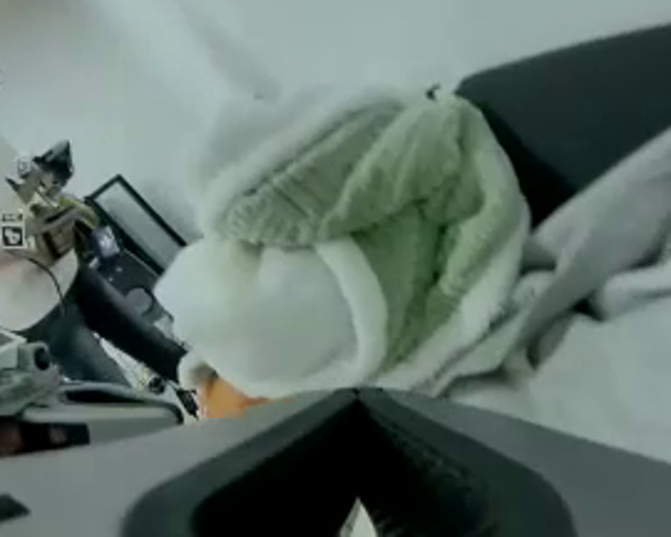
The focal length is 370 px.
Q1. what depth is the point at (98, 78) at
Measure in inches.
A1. It's 90.7 inches away.

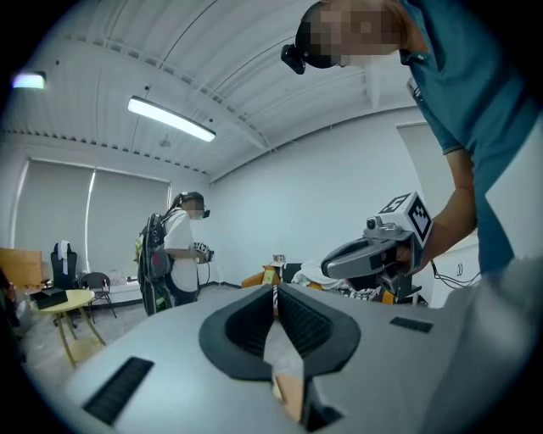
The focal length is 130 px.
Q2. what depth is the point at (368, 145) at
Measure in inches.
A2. It's 53.9 inches away.

